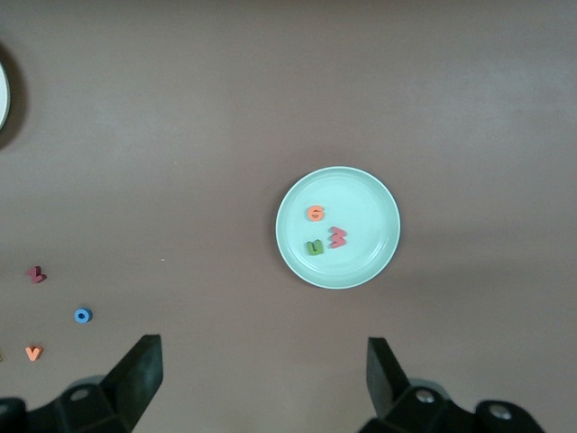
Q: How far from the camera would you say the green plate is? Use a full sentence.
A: The green plate sits 58.5 cm from the camera.
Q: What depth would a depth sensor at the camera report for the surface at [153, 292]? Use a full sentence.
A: The depth at the surface at [153, 292] is 59.6 cm.
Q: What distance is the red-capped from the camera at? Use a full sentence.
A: The camera can't see the red-capped from here.
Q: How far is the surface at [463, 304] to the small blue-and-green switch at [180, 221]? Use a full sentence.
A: I can't tell, because I don't see any small blue-and-green switch.
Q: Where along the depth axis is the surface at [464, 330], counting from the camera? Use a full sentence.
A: Relative to the camera, the surface at [464, 330] sits at a depth of 61.0 cm.
